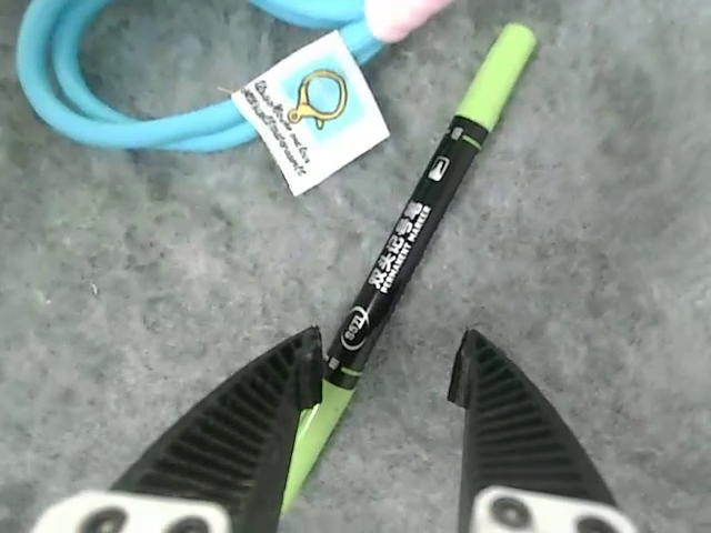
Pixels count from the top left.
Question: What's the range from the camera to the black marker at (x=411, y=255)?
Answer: 13.1cm

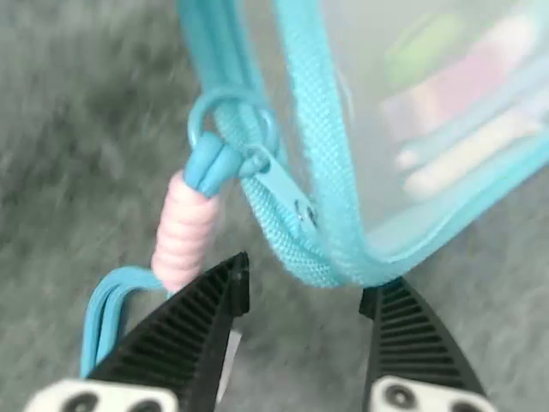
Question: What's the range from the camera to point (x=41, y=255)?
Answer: 15.3cm

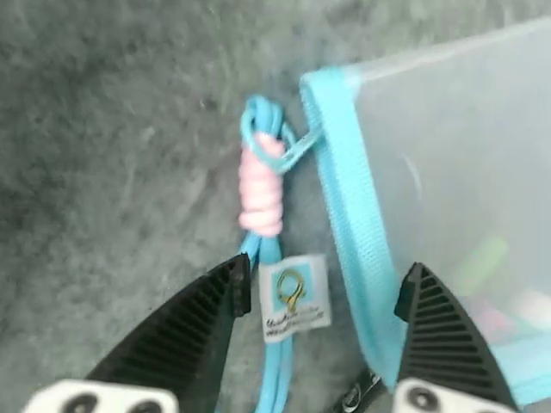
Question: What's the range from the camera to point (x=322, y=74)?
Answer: 12.4cm

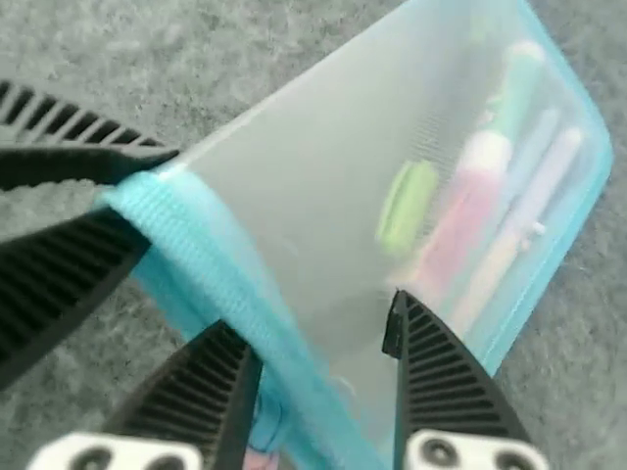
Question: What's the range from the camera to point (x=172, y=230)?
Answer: 12.0cm

